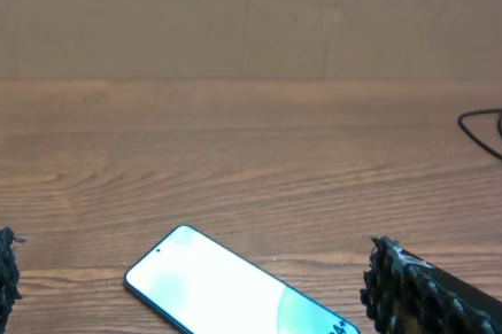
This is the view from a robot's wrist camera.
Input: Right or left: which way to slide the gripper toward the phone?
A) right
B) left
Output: A) right
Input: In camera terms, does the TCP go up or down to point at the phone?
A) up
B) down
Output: B) down
